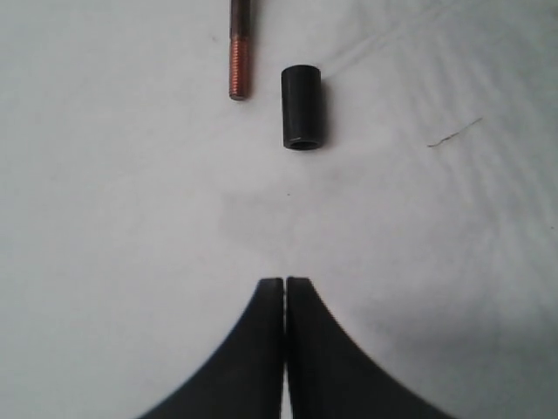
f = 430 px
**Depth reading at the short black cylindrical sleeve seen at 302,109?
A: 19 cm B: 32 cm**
A: 19 cm

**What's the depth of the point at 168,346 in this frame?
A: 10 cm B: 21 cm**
B: 21 cm

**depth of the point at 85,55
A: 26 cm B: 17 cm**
A: 26 cm

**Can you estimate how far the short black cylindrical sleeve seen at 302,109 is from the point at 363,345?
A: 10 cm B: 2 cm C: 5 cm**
A: 10 cm

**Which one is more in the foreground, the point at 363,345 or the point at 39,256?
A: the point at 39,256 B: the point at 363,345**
B: the point at 363,345

